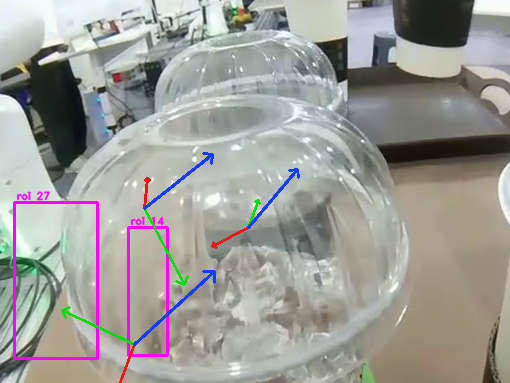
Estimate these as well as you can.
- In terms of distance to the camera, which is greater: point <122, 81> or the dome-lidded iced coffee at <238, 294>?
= point <122, 81>
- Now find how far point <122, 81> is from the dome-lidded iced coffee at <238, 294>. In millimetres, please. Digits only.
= 2795
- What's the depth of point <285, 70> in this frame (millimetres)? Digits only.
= 185
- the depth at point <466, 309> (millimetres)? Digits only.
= 257
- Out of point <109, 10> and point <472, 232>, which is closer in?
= point <472, 232>
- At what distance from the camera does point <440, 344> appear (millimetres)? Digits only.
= 238
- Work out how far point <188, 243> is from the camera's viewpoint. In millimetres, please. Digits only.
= 83
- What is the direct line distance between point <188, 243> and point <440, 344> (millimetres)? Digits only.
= 214
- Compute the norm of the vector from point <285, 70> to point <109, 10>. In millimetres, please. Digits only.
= 2280
